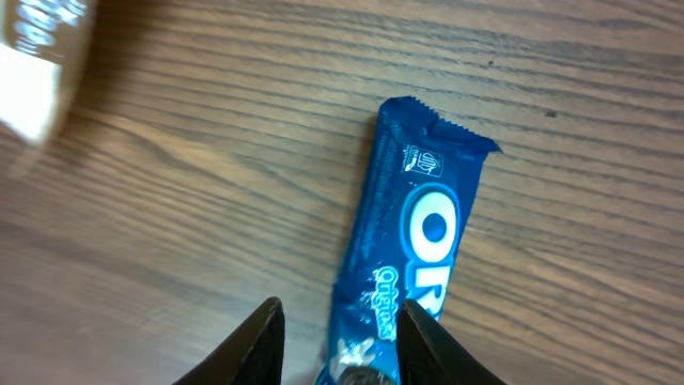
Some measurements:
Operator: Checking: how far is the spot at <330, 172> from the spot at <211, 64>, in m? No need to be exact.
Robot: roughly 0.08 metres
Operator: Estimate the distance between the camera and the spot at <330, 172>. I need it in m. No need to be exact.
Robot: Somewhere near 0.18 metres.
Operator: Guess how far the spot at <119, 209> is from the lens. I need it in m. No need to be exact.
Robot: Roughly 0.18 metres from the viewpoint.
